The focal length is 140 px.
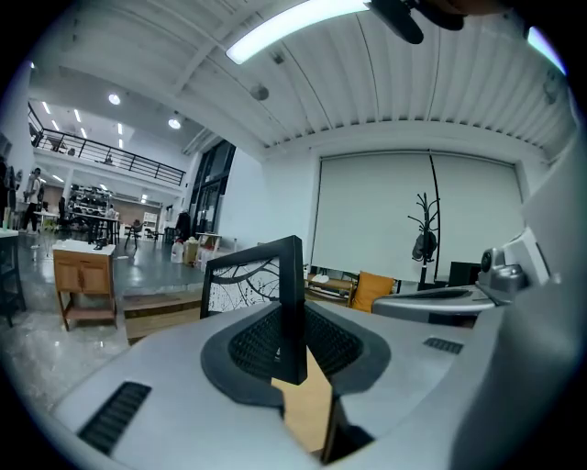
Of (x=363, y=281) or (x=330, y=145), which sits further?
(x=330, y=145)

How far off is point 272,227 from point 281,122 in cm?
177.0

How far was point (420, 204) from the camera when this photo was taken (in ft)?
4.18

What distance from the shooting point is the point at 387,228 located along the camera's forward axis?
165.0cm

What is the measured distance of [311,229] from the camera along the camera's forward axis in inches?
83.00

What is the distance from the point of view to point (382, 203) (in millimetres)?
1715

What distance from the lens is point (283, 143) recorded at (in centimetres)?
238.7

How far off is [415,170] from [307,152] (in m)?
1.72

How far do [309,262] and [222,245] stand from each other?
1972mm

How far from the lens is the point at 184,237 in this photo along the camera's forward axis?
14.240ft

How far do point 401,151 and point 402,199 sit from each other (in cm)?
79.2

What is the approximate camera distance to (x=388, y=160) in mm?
1709

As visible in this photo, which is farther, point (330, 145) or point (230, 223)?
point (230, 223)

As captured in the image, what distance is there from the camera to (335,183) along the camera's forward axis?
2.12 meters

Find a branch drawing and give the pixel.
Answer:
(241,283)

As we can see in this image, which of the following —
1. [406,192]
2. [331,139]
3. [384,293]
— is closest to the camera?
[384,293]

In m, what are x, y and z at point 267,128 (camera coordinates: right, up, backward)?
(-0.445, 1.840, -2.061)

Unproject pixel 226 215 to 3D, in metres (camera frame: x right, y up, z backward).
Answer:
(-1.618, 0.464, -3.159)
